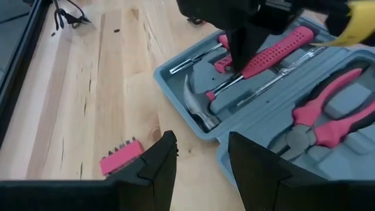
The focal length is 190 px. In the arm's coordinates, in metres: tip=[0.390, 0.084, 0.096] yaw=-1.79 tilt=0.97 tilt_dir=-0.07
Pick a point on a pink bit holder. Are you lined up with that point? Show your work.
Pink bit holder: pixel (120, 155)
Where the gripper would land if it went straight down: (220, 181)
Error right in the picture ≈ -0.108 m
Error up in the picture ≈ 0.030 m
Picture right, in the arm's axes = (cos(yaw), sin(yaw)) = (cos(-1.79), sin(-1.79)) = (-0.217, -0.976)
Picture up, in the arm's axes = (-sin(yaw), cos(yaw)) = (0.976, -0.217)
Move = error right × picture right + error up × picture up = -0.108 × (-0.217, -0.976) + 0.030 × (0.976, -0.217) = (0.053, 0.099) m
Target = tip + move = (0.390, 0.084) + (0.053, 0.099) = (0.443, 0.183) m
Length of the move = √(0.053² + 0.099²) = 0.112 m
Lined up (within 0.02 m)? 0.112 ≥ 0.02, so no
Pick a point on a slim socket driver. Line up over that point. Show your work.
Slim socket driver: pixel (190, 61)
Where the gripper would land if it went straight down: (220, 181)
Error right in the picture ≈ -0.023 m
Error up in the picture ≈ 0.143 m
Picture right, in the arm's axes = (cos(yaw), sin(yaw)) = (cos(-1.79), sin(-1.79)) = (-0.217, -0.976)
Picture up, in the arm's axes = (-sin(yaw), cos(yaw)) = (0.976, -0.217)
Move = error right × picture right + error up × picture up = -0.023 × (-0.217, -0.976) + 0.143 × (0.976, -0.217) = (0.145, -0.009) m
Target = tip + move = (0.390, 0.084) + (0.145, -0.009) = (0.535, 0.075) m
Length of the move = √(0.145² + (-0.009)²) = 0.145 m
Already lined up (within 0.02 m)? 0.145 ≥ 0.02, so no
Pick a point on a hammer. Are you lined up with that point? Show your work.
Hammer: pixel (201, 105)
Where the gripper would land if it went straight down: (220, 181)
Error right in the picture ≈ -0.012 m
Error up in the picture ≈ 0.075 m
Picture right, in the arm's axes = (cos(yaw), sin(yaw)) = (cos(-1.79), sin(-1.79)) = (-0.217, -0.976)
Picture up, in the arm's axes = (-sin(yaw), cos(yaw)) = (0.976, -0.217)
Move = error right × picture right + error up × picture up = -0.012 × (-0.217, -0.976) + 0.075 × (0.976, -0.217) = (0.076, -0.005) m
Target = tip + move = (0.390, 0.084) + (0.076, -0.005) = (0.466, 0.079) m
Length of the move = √(0.076² + (-0.005)²) = 0.076 m
Lined up (within 0.02 m)? 0.076 ≥ 0.02, so no
